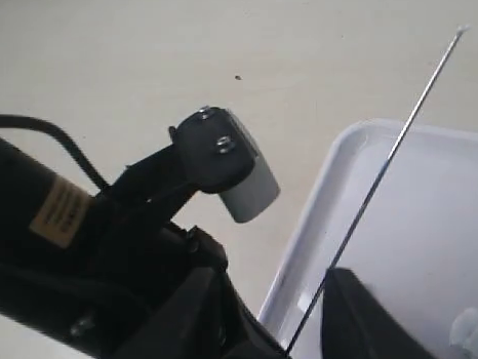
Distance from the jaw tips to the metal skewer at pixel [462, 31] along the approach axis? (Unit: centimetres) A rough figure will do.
30 centimetres
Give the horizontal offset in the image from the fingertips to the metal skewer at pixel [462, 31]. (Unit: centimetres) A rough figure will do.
15 centimetres to the right
